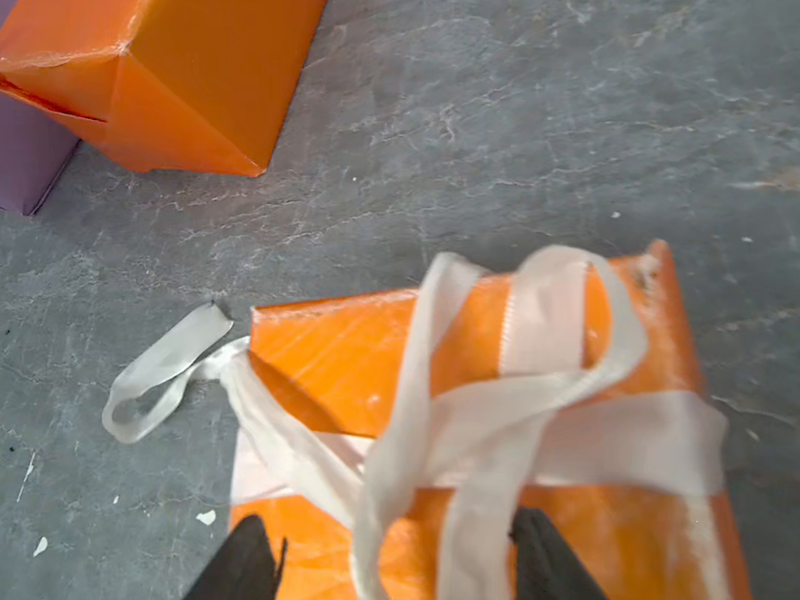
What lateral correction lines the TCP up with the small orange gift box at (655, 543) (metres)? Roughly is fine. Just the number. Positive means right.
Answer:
+0.06
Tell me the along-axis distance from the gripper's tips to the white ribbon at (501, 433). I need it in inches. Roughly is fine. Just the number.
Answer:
1
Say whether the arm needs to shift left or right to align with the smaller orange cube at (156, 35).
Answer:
left
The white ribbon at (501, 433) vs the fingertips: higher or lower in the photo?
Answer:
Higher.
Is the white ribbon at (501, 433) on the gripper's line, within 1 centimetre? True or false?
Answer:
False.
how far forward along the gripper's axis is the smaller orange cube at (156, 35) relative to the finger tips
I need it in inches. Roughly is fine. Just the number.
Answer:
8
